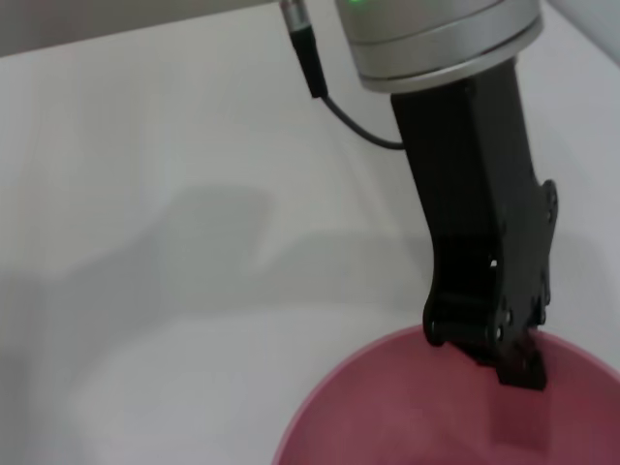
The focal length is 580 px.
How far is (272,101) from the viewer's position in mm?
518

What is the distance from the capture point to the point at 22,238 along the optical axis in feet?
1.405

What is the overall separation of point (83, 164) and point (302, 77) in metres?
0.205

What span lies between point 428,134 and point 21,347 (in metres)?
0.293

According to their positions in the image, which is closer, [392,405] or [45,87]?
[392,405]

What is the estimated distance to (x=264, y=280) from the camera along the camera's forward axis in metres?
0.390

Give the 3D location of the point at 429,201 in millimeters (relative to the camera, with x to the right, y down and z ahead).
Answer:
(44, -13, 231)

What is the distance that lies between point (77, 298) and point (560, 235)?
0.325 metres

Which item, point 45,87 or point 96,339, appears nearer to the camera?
point 96,339

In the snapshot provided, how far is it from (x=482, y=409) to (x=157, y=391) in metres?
0.182

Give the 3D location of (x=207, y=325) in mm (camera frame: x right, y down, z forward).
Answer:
(-69, 58, 371)

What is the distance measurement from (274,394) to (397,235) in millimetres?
141

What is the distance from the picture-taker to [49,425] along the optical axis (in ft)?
1.093

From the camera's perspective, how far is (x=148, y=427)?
329 mm

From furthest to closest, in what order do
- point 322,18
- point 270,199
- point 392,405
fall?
point 322,18, point 270,199, point 392,405

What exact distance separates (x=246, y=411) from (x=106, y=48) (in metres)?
0.419

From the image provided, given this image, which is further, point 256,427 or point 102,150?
point 102,150

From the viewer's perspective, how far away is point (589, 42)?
0.545 metres

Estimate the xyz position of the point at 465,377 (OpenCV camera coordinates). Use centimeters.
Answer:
(7.4, 7.1, 29.3)

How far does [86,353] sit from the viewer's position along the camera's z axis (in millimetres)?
363

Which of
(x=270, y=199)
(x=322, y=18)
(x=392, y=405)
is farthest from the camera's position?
(x=322, y=18)

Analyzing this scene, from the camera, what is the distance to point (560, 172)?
43.9 cm

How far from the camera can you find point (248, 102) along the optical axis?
1.702 feet
